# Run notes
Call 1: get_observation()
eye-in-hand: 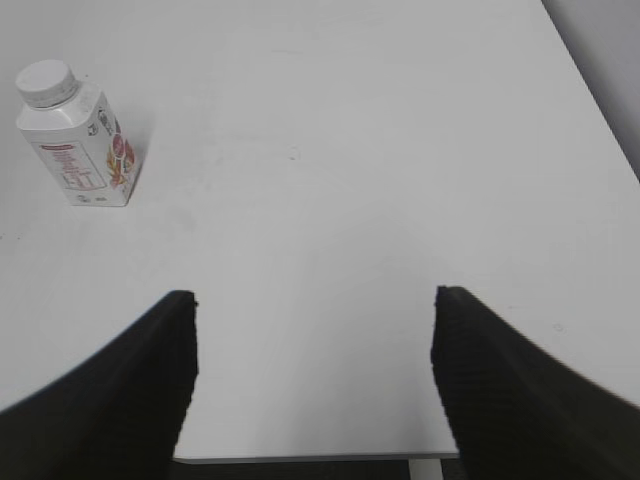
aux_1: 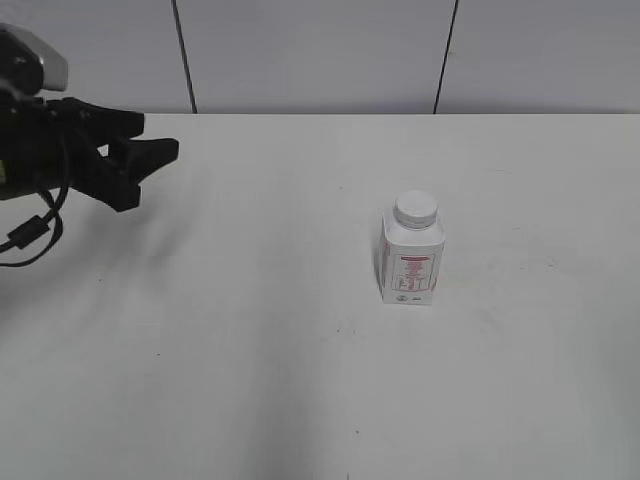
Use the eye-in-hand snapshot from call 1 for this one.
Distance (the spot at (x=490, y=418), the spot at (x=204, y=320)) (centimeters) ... 31.5
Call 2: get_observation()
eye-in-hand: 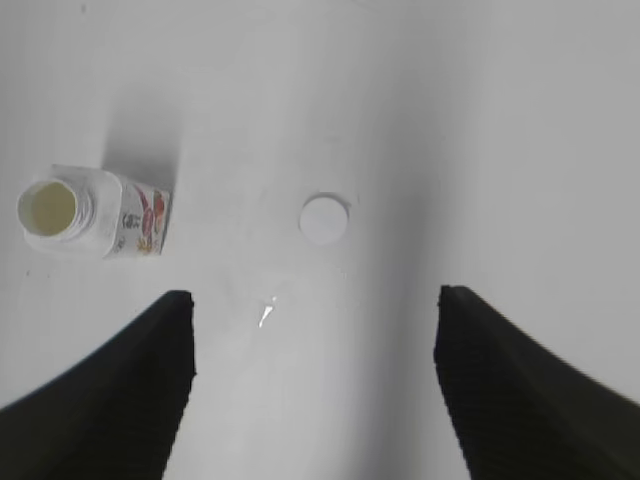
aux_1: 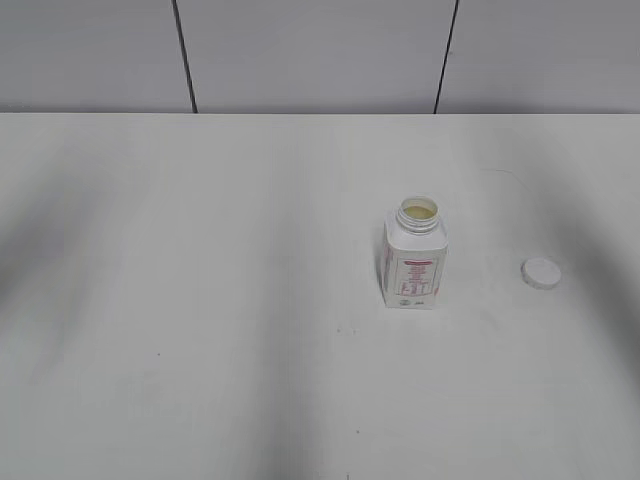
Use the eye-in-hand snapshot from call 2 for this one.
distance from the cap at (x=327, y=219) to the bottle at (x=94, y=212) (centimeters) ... 17.4
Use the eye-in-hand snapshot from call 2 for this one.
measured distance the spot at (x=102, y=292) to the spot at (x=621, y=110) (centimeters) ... 44.2
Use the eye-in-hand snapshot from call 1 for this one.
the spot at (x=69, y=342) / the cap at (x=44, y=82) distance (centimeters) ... 19.2
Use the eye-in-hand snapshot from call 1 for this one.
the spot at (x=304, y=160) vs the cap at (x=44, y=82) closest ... cap at (x=44, y=82)
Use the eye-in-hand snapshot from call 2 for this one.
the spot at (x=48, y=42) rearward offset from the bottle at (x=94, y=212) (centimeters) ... 10.9
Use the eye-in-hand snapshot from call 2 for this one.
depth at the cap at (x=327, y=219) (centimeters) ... 39.9
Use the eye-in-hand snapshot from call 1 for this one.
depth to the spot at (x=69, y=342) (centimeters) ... 37.4
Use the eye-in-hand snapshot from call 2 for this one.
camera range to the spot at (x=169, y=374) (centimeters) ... 10.4
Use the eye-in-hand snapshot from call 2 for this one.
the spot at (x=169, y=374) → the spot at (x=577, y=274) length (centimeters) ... 37.3
